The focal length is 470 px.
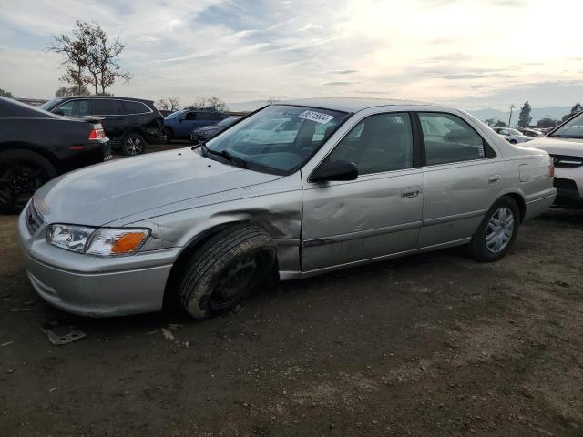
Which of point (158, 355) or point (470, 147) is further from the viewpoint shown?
point (470, 147)

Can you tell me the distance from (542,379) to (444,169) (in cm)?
182

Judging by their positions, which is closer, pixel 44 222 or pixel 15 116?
pixel 44 222

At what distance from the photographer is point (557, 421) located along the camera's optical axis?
2.30 metres

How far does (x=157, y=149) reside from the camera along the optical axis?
606 inches

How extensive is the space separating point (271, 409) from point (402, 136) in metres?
2.42

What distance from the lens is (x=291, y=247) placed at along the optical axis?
323 centimetres

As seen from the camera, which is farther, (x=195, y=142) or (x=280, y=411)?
(x=195, y=142)

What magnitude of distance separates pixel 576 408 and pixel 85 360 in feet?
8.58

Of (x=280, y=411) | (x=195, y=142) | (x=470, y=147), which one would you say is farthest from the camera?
(x=195, y=142)

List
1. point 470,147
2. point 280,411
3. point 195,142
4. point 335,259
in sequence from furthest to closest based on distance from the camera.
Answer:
point 195,142 → point 470,147 → point 335,259 → point 280,411

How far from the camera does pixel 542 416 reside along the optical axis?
2.33 m

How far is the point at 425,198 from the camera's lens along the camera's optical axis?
3756 mm

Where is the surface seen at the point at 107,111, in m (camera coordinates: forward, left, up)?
(12.16, 4.82, 2.80)

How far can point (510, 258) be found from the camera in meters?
4.74

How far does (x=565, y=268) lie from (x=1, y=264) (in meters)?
5.05

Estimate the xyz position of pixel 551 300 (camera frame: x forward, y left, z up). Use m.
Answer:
(3.72, -2.08, -0.66)

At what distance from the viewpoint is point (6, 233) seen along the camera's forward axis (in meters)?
4.56

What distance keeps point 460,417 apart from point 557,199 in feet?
15.6

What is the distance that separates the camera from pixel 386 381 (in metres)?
2.55

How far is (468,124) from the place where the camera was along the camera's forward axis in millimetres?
4262

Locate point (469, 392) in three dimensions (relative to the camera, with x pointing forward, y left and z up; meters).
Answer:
(2.48, -0.95, -0.93)

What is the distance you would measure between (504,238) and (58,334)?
3.93m
